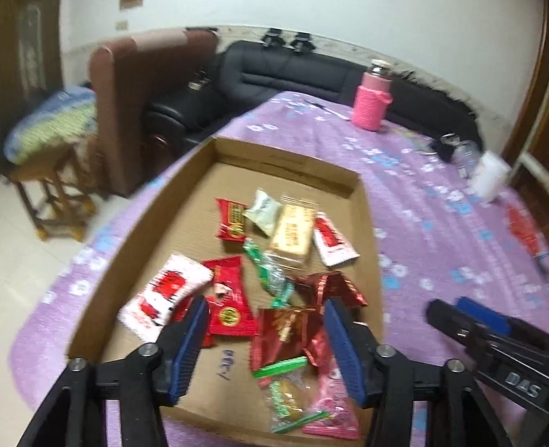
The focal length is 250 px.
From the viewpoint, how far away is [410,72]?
1.314 meters

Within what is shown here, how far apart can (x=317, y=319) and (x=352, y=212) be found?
0.597 ft

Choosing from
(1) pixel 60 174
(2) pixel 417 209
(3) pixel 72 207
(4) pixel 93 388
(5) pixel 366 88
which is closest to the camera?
(4) pixel 93 388

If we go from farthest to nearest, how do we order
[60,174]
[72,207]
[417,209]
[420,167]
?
[72,207], [60,174], [420,167], [417,209]

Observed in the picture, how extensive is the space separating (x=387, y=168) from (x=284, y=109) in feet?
0.913

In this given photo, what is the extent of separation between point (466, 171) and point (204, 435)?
77.6cm

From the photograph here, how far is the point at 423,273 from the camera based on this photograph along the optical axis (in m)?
0.263

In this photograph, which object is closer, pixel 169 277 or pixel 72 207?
pixel 169 277

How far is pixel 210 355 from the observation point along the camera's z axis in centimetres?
15.9

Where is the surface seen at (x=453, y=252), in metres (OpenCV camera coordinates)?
(0.264, 0.037, 0.302)

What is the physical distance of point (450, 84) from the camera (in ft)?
4.121

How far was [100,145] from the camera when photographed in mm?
1117

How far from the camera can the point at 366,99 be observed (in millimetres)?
534

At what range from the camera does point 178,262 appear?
197mm

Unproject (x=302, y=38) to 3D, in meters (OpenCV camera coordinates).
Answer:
(0.186, -1.186, 1.295)

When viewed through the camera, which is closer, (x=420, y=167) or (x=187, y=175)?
(x=187, y=175)

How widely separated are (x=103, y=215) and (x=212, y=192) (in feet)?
4.340

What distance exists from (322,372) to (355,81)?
156.0cm

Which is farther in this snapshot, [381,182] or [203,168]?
[381,182]

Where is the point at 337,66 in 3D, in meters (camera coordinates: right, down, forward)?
(0.390, -0.970, 1.307)

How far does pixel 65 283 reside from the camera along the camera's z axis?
170 mm

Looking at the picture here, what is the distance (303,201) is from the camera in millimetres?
310

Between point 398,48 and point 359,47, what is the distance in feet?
0.903
